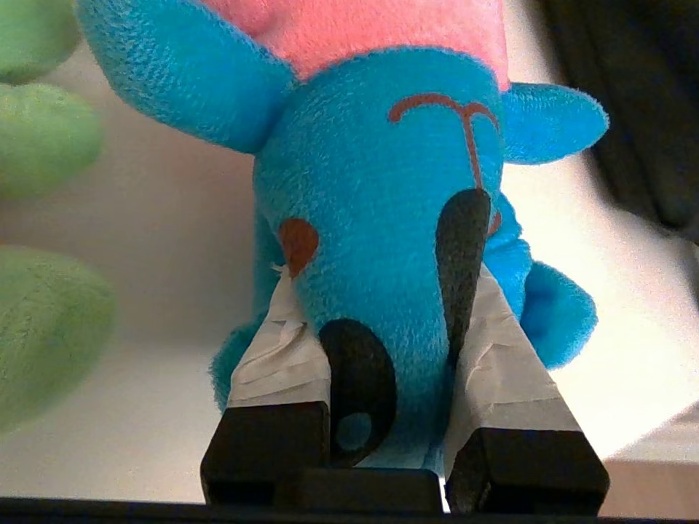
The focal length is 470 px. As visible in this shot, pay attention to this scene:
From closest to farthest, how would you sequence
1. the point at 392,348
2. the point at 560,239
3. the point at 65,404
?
the point at 392,348 → the point at 65,404 → the point at 560,239

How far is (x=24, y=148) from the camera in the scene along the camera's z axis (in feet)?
0.48

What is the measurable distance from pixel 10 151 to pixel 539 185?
0.916 ft

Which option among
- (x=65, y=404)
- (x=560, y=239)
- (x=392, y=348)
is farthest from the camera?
(x=560, y=239)

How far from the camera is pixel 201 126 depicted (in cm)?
11.1

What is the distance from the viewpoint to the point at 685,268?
0.38 m

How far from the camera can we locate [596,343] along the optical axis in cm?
28.3

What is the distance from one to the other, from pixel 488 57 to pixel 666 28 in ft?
0.92

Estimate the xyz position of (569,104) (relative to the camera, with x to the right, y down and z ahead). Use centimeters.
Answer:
(6.6, -4.7, 14.1)

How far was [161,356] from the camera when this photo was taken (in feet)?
0.50

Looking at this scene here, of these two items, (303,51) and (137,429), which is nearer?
(303,51)

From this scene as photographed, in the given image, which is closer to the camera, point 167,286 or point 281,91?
point 281,91

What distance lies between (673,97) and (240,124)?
32.0 centimetres

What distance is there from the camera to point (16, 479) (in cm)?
12.2

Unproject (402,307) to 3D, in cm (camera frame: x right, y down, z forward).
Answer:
(1.1, 1.0, 9.8)

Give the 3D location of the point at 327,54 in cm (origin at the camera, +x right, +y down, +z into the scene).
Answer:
(-0.5, -4.8, 10.9)

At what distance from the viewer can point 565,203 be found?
12.35 inches

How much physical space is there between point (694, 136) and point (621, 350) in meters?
0.15

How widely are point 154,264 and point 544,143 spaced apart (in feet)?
0.43

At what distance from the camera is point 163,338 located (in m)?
0.15

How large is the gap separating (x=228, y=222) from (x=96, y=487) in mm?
97

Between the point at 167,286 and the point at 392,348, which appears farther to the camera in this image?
the point at 167,286

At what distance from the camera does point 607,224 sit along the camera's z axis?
336 mm
